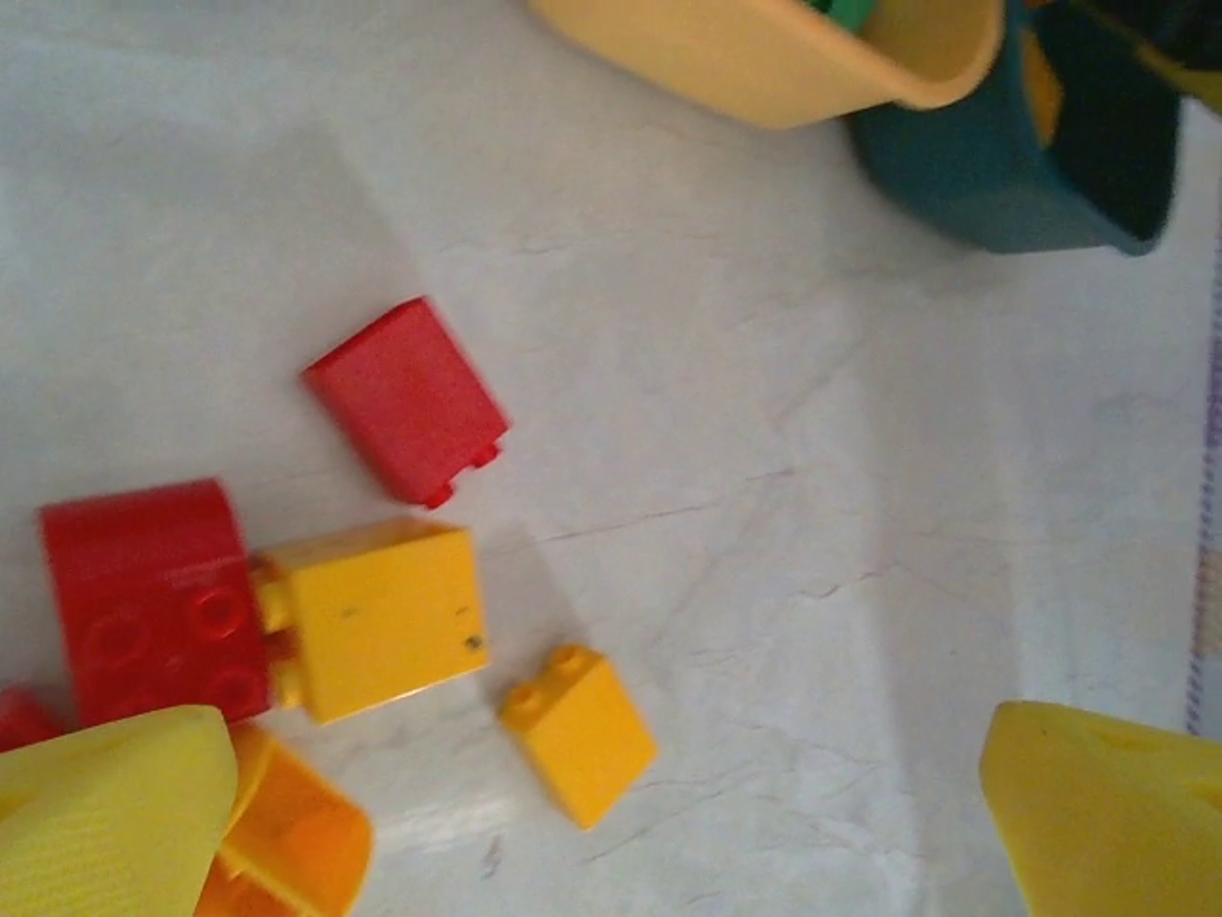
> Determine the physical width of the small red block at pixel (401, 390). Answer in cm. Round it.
3 cm
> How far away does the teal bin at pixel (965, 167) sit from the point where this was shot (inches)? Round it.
10 in
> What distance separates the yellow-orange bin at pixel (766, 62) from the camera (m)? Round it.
0.19 m
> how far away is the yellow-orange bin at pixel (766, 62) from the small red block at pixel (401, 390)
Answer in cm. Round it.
13 cm
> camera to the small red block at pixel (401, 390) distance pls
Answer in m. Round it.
0.17 m
